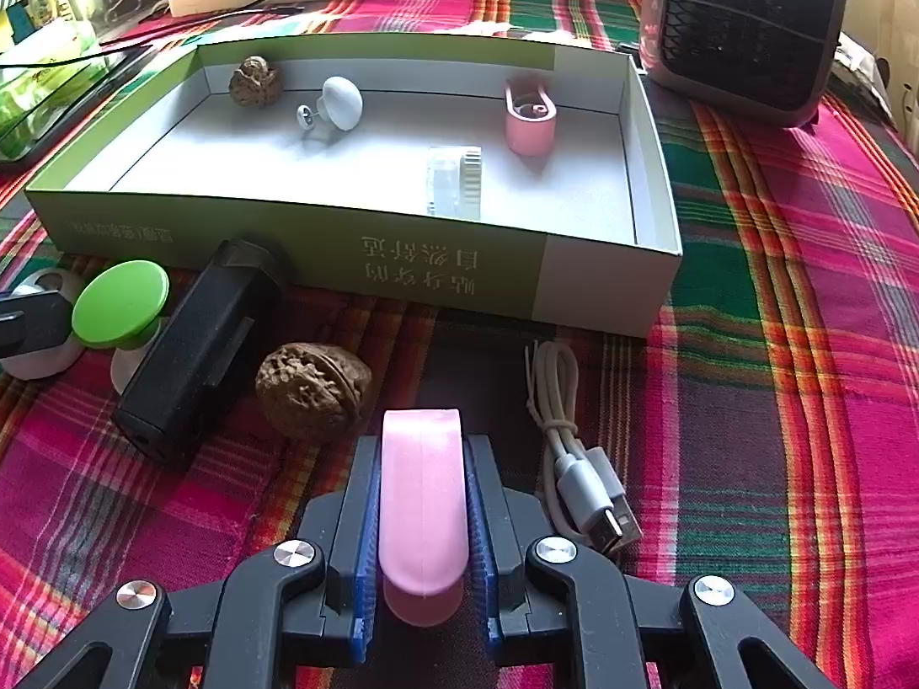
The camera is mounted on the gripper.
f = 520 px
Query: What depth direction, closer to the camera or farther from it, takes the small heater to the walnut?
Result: Closer.
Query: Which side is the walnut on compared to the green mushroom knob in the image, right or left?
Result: Right.
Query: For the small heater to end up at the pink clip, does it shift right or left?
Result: Left.
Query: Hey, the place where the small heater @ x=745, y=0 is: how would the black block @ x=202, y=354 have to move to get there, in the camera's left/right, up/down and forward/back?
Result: Right: 225 millimeters / up: 174 millimeters / forward: 64 millimeters.
